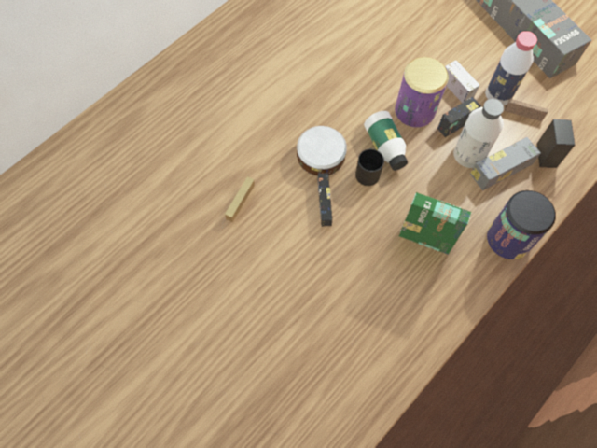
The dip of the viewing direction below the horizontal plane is 66 degrees.
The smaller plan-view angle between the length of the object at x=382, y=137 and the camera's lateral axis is 69 degrees.
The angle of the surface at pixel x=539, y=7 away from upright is 90 degrees.
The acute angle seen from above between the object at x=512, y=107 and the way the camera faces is 73 degrees.
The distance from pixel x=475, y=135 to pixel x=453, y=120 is 0.079 meters.
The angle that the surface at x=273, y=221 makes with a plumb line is 90 degrees.
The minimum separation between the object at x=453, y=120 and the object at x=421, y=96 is 0.015 meters.
